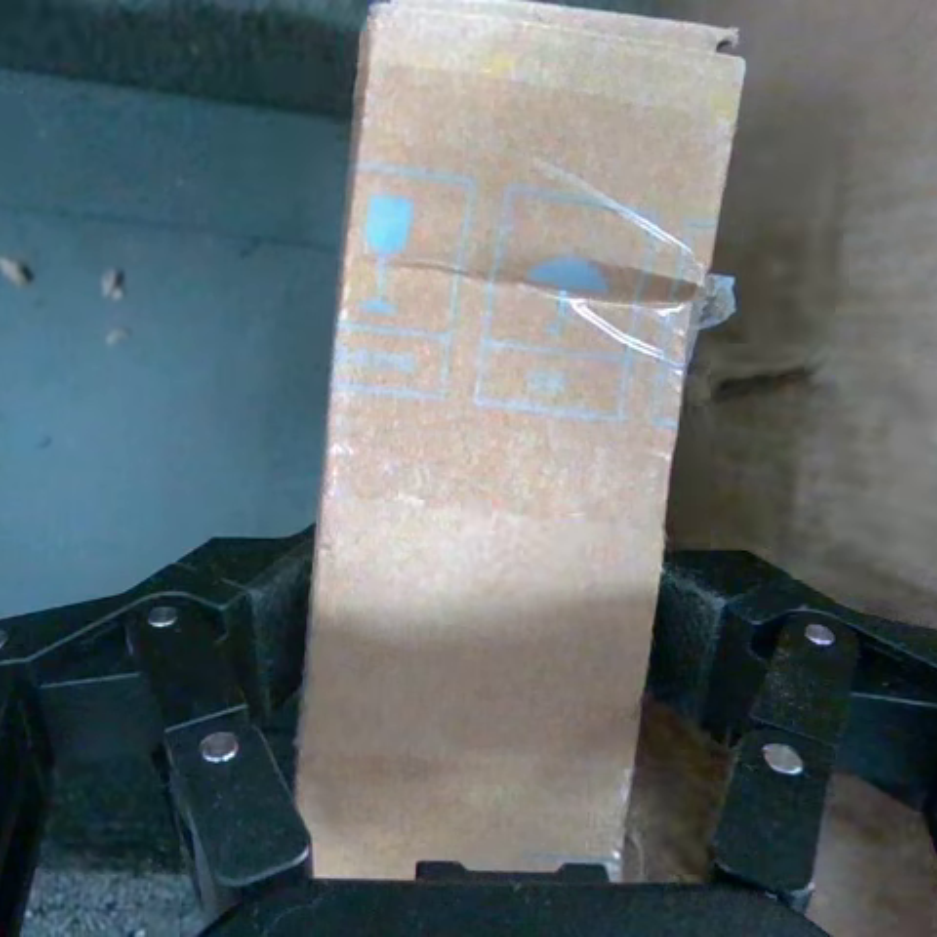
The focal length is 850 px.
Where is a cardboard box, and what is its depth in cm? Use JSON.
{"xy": [504, 490], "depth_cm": 12.5}
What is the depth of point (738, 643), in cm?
11.8
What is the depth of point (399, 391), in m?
0.123
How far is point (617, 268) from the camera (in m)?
0.121
